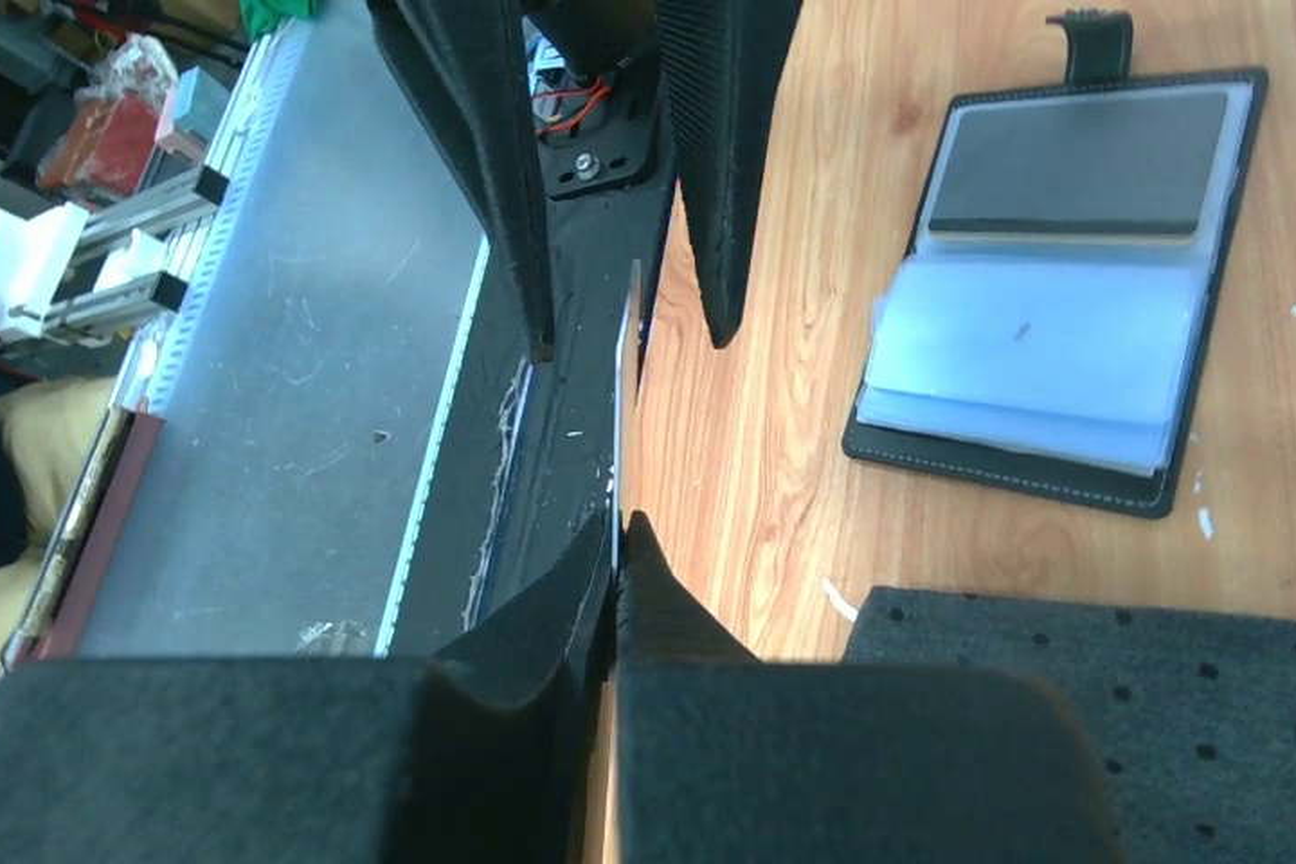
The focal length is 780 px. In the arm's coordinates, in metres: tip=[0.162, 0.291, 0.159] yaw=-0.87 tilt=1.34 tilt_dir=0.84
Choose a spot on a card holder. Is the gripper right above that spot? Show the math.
Card holder: pixel (1035, 476)
Where the gripper would land: (839, 638)
Error right in the picture ≈ 0.069 m
Error up in the picture ≈ 0.046 m
Picture right, in the arm's axes = (cos(yaw), sin(yaw)) = (cos(-0.87), sin(-0.87)) = (0.645, -0.764)
Picture up, in the arm's axes = (-sin(yaw), cos(yaw)) = (0.764, 0.645)
Move = error right × picture right + error up × picture up = 0.069 × (0.645, -0.764) + 0.046 × (0.764, 0.645) = (0.080, -0.023) m
Goal = tip + move = (0.162, 0.291) + (0.080, -0.023) = (0.242, 0.268) m
Distance to move = √(0.080² + (-0.023)²) = 0.083 m
Lined up (within 0.02 m)? 0.083 ≥ 0.02, so no
